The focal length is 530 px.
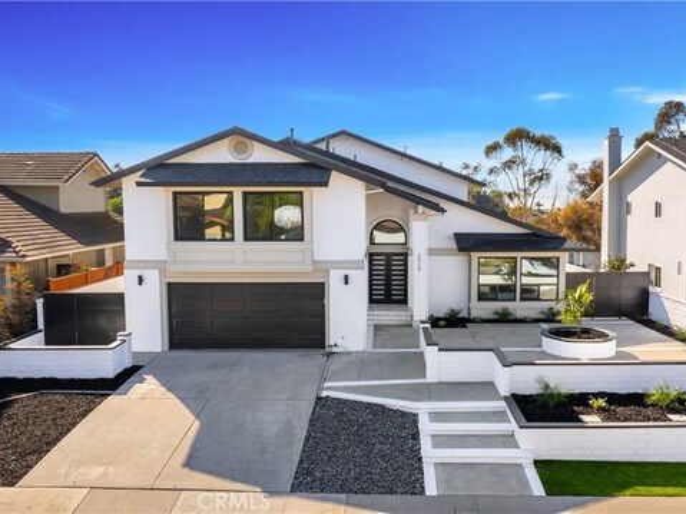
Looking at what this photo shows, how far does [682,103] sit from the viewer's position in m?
42.1

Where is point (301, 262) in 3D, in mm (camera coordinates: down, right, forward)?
(155, -1106, 14567)

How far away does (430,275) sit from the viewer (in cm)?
1808

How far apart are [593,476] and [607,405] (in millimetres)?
2092

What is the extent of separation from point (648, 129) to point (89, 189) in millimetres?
41023

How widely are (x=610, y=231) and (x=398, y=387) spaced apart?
18.4 meters

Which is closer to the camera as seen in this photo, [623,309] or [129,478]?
[129,478]

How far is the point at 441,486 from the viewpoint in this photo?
8020 millimetres

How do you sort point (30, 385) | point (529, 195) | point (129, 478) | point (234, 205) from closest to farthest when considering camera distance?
point (129, 478)
point (30, 385)
point (234, 205)
point (529, 195)

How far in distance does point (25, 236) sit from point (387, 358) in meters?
13.5

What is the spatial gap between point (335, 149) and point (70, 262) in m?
11.5

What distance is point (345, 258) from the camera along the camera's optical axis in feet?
48.2

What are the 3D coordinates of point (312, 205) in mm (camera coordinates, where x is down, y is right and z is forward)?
(-1395, -797, 14546)

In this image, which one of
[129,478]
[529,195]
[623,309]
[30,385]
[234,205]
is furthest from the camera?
[529,195]

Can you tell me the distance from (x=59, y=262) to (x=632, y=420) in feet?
63.1

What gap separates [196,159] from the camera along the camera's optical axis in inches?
593

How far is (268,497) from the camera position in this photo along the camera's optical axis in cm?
782

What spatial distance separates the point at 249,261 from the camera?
1462 cm

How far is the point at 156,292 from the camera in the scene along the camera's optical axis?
15083 mm

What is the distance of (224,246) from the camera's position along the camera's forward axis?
14.7 metres

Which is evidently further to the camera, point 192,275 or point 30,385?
point 192,275

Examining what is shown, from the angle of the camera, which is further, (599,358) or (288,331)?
(288,331)

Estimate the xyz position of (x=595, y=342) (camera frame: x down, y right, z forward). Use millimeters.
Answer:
(2078, 6095, 12552)
